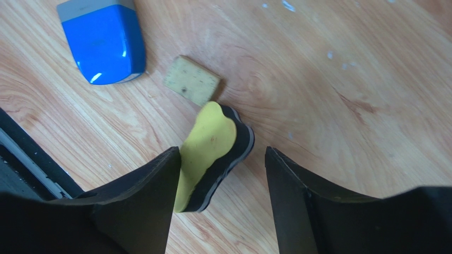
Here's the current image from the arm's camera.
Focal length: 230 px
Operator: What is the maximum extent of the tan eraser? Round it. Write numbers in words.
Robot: three centimetres
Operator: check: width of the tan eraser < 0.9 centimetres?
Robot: no
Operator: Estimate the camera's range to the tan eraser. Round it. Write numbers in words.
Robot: fourteen centimetres
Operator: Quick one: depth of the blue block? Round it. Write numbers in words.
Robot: fourteen centimetres
